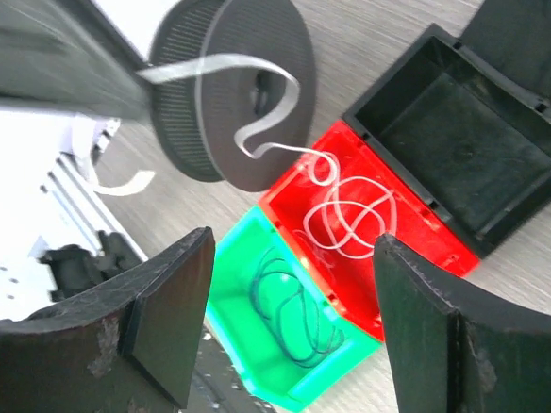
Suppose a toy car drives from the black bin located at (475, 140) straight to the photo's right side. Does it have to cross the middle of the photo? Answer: no
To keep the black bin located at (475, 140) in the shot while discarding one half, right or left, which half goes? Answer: left
